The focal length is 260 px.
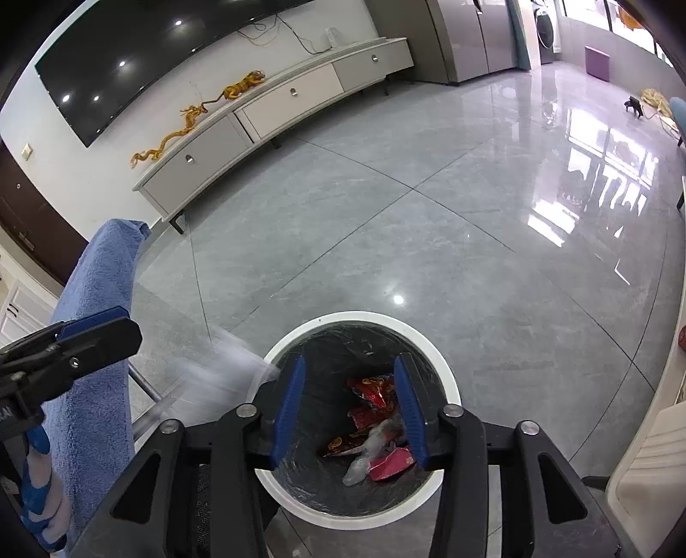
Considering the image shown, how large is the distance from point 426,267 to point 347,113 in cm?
124.4

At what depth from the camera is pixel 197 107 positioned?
3.238ft

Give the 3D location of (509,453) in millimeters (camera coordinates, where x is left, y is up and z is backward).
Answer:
(-52, -52, -63)

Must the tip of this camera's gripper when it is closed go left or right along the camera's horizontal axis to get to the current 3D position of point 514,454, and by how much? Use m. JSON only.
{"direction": "right", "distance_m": 0.051}

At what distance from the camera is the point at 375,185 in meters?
0.849

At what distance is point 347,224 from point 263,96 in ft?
3.044

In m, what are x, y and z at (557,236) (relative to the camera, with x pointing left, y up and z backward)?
(-0.545, 0.146, -0.525)

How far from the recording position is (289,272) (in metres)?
0.767

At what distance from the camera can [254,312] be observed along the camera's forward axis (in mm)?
731

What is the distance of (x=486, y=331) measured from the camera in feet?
1.605

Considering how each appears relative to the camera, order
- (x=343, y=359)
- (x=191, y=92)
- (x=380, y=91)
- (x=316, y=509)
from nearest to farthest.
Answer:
(x=316, y=509) < (x=343, y=359) < (x=191, y=92) < (x=380, y=91)

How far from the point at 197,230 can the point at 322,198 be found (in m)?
0.730

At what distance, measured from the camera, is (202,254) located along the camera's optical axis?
1018mm

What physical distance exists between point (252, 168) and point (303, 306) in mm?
1070

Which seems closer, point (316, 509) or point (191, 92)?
point (316, 509)

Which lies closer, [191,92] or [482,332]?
[482,332]

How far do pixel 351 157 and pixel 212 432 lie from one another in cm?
111.8

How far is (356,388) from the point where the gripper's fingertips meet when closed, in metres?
0.283

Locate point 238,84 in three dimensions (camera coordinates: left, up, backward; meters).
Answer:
(0.600, 1.122, -1.004)

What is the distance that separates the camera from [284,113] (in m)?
1.143

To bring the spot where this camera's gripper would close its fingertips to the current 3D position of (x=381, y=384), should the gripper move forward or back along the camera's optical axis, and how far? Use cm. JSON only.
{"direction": "forward", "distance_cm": 23.8}

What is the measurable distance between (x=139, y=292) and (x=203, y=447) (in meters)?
1.535

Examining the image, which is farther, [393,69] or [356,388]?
[393,69]

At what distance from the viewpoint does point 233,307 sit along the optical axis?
2.538 ft

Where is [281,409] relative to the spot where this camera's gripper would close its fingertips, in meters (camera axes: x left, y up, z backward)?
(0.024, -0.003, 0.048)

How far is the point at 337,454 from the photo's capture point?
0.363 meters

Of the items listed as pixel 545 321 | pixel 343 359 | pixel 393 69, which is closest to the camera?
pixel 343 359
